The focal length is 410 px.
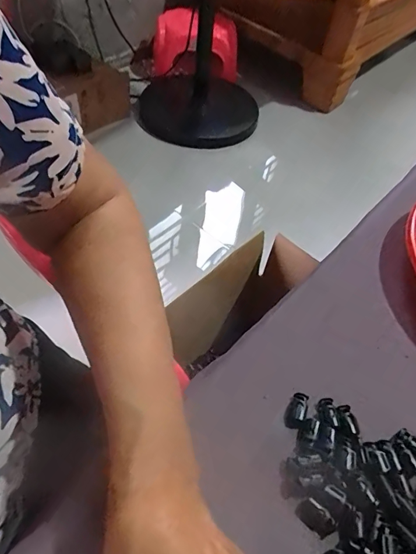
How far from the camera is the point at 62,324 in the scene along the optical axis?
0.47 m

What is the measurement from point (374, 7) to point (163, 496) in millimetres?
1692

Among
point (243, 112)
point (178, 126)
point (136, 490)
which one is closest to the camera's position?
point (136, 490)

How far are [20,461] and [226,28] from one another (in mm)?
1608

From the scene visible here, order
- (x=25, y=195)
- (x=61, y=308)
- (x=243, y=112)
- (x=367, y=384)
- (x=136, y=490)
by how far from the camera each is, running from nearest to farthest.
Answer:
(x=136, y=490) < (x=25, y=195) < (x=367, y=384) < (x=61, y=308) < (x=243, y=112)

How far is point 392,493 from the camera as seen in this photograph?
24.7cm

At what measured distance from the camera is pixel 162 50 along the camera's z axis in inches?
64.93

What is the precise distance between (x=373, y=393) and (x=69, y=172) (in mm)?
259

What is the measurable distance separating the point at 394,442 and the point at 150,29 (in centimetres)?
182.9

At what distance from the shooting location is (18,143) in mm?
232

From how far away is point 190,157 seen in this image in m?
2.37

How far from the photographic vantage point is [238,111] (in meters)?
1.39

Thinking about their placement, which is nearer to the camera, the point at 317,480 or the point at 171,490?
the point at 171,490

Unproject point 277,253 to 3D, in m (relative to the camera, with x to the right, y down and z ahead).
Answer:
(0.123, -0.042, 0.736)

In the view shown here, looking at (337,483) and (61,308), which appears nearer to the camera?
(337,483)

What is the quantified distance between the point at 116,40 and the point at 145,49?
0.478 feet

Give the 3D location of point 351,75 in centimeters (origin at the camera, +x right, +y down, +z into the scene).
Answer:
(55.6, -78.1, 159.5)

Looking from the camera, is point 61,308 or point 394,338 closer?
point 394,338

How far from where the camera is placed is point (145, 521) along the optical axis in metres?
0.19

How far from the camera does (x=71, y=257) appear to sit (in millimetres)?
305

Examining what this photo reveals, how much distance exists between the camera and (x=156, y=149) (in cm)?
227.9

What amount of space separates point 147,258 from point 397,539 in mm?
233

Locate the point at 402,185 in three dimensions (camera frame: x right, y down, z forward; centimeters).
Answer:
(21.9, -10.4, 46.5)
